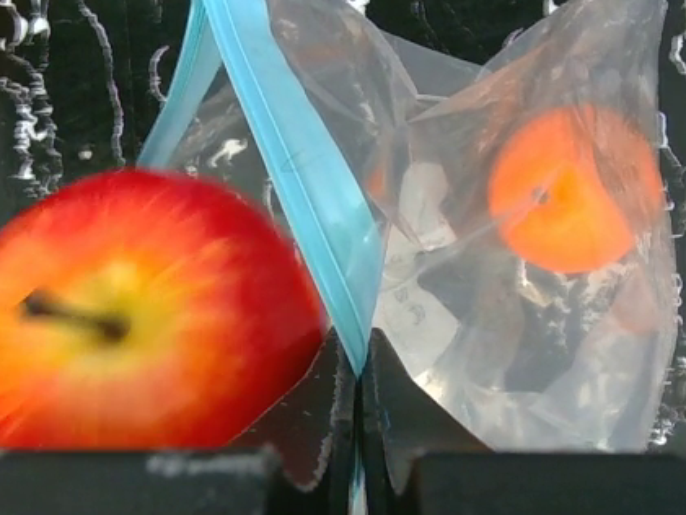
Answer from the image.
Check: the spot at (395, 421) nearer than 0.04 m to camera? Answer yes or no. no
What is the depth value of the spot at (219, 408)? about 0.119 m
how far away is the spot at (140, 31) from the camera in this shot about 0.348 m
The spot at (287, 422) is how far from the camera? about 0.090 m
When you look at this picture and think about how far things are from the camera, which would you say is nearer, the spot at (38, 123) or the spot at (82, 344)? the spot at (82, 344)
From where this photo was taken, how far away is the spot at (447, 266)? about 0.334 m
